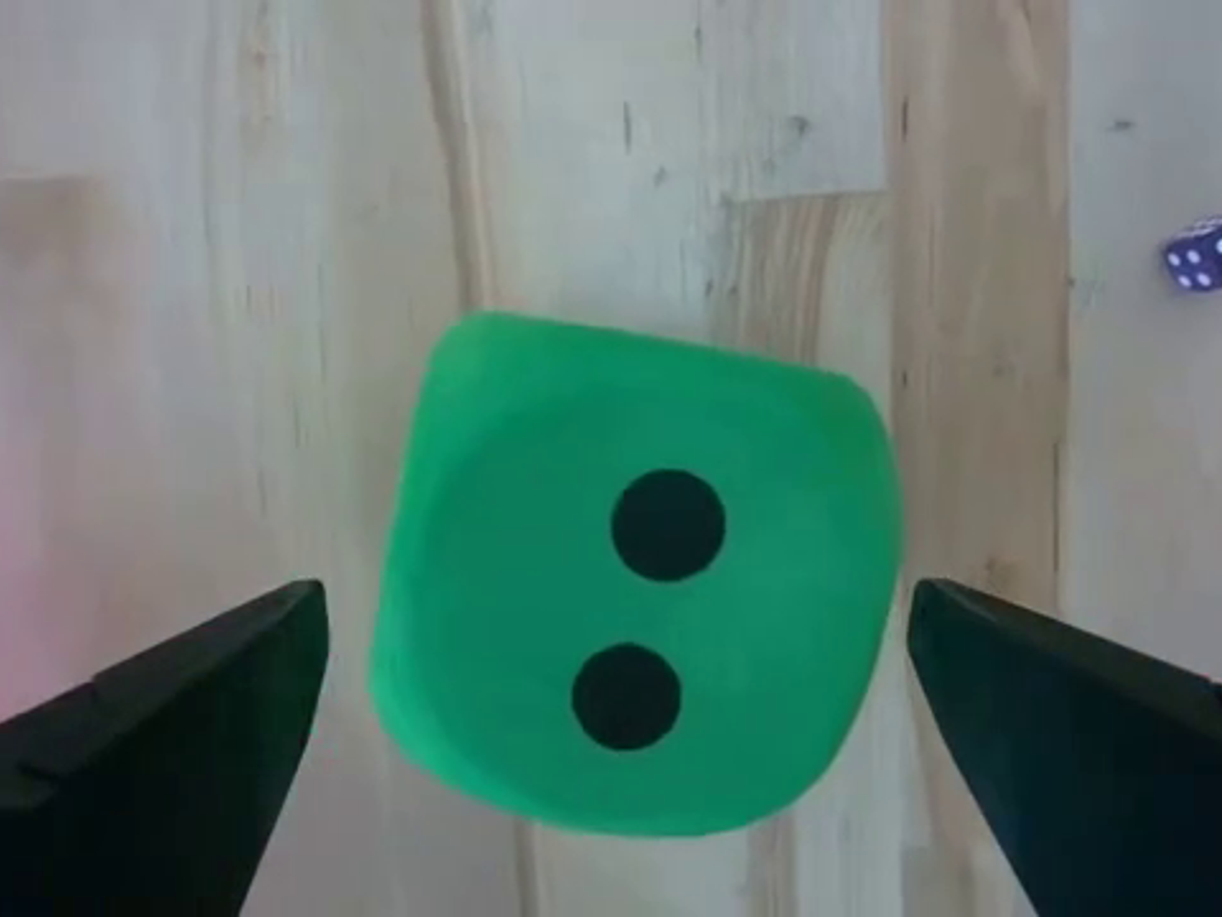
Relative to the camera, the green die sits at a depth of 4.8 inches.
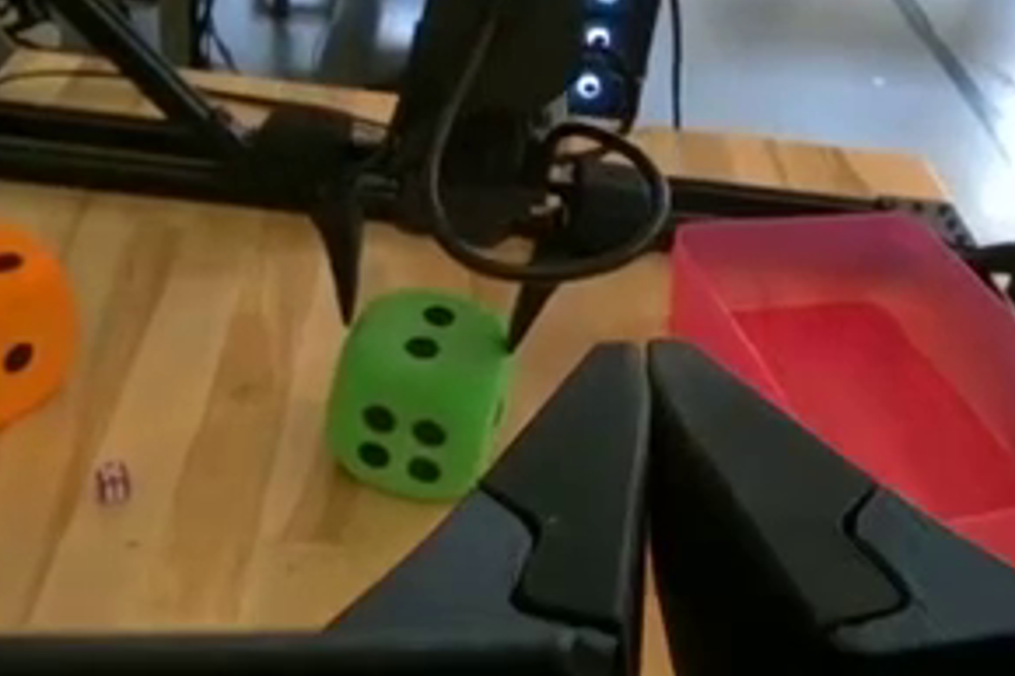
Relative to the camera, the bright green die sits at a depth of 21.4 inches.
